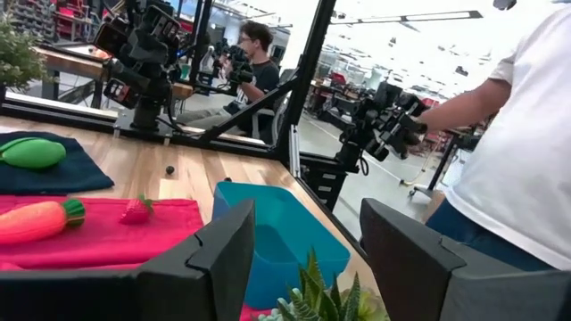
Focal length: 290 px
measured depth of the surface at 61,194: 39.8 cm
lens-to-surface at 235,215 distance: 8.8 cm
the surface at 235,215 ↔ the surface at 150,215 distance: 37.8 cm
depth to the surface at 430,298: 6.5 cm
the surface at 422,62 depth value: 403.7 cm
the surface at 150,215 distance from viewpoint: 41.4 cm
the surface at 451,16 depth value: 354.2 cm
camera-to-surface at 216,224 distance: 8.2 cm
